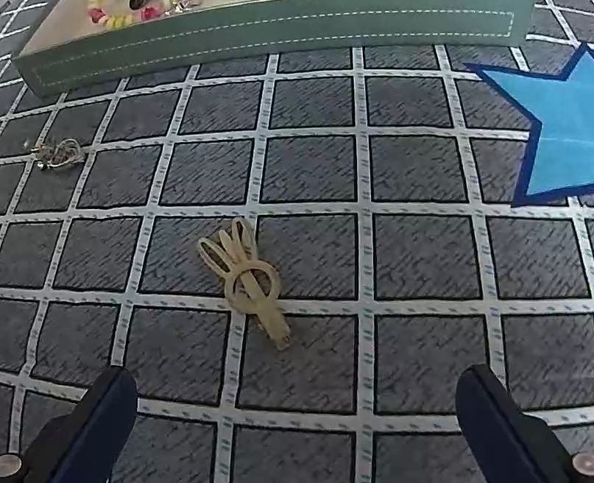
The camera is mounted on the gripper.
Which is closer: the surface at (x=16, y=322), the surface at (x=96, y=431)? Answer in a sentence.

Between the surface at (x=16, y=322) and the surface at (x=96, y=431), the one that comes first in depth is the surface at (x=96, y=431).

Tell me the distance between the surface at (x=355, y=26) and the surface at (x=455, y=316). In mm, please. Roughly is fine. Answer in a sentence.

The Euclidean distance from the surface at (x=355, y=26) to the surface at (x=455, y=316) measures 147 millimetres.

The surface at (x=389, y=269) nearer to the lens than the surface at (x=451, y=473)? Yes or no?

no

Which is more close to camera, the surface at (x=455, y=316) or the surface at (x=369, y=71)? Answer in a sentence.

Between the surface at (x=369, y=71) and the surface at (x=455, y=316), the nearer to the camera turns out to be the surface at (x=455, y=316).

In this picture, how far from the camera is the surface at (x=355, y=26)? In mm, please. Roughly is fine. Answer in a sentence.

From the viewpoint of this photo, the surface at (x=355, y=26) is 204 millimetres away.

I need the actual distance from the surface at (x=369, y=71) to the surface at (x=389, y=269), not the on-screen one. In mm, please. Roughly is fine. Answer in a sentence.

The segment joining the surface at (x=369, y=71) and the surface at (x=389, y=269) has a length of 105 millimetres.

